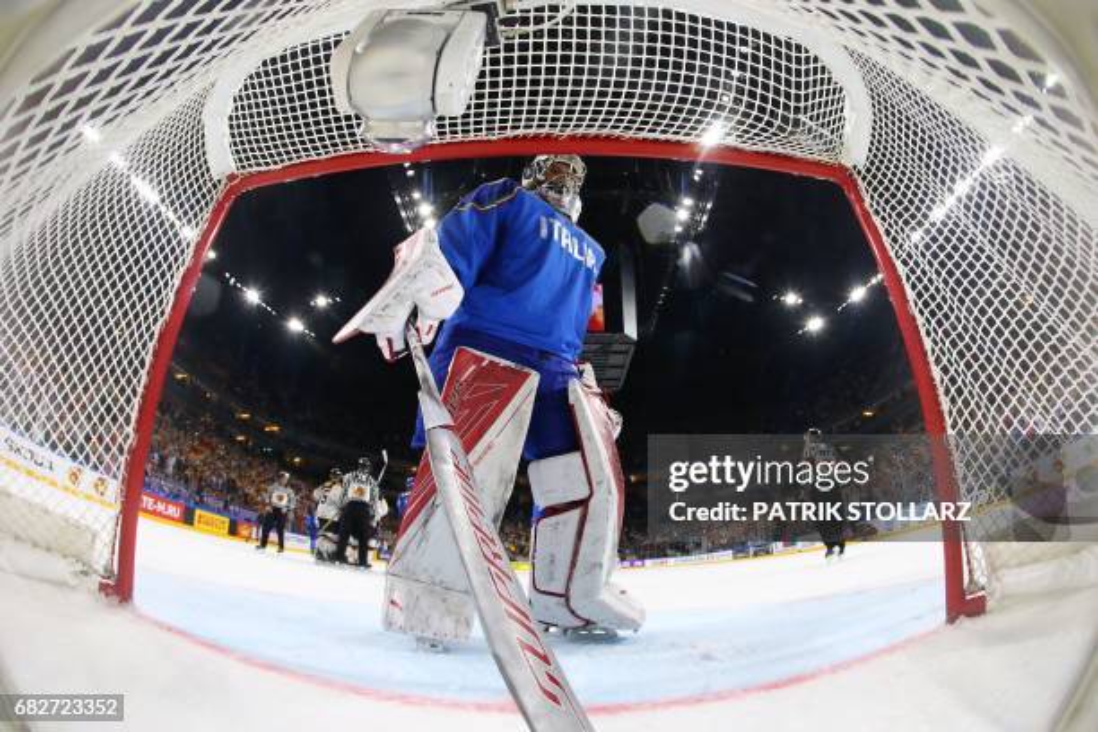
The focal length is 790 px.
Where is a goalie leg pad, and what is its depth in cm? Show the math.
Position in the image: (426, 521)
Endpoints: (411, 632), (501, 359)
Apparent span = √((501 - 411)² + (632 - 359)²) = 287 px
Actual span ≈ 72.9 cm
Depth = focal length × actual span / apparent span = 790 × 72.9 / 287 = 200.7 cm
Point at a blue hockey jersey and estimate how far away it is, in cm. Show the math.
Position in the image: (521, 268)
Endpoints: (465, 196), (580, 350)
Apparent span = √((580 - 465)² + (350 - 196)²) = 192 px
Actual span ≈ 53.5 cm
Depth = focal length × actual span / apparent span = 790 × 53.5 / 192 = 220.1 cm
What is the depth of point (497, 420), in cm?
203.5
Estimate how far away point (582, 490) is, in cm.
211.5
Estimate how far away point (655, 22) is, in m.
2.15
